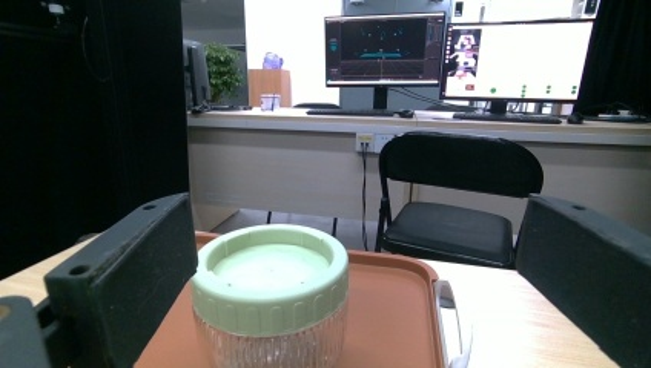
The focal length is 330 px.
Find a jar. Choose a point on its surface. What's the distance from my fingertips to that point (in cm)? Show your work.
Where the fingertips would meet: at (351, 208), depth ≈ 11.2 cm
Jar: at (292, 285), depth ≈ 14.0 cm
Ahead = object depth - fingertip depth = 14.0 - 11.2 = 2.8 cm
Right of the fingertips ≈ -2.2 cm
Down from the fingertips ≈ 3.5 cm
Distance = sqrt(ahead^2 + right^2 + down^2) = sqrt(2.8^2 + (-2.2)^2 + 3.5^2) = 5.0 cm
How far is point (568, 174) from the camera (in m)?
1.356
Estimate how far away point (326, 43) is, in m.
1.751
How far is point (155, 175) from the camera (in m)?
1.419
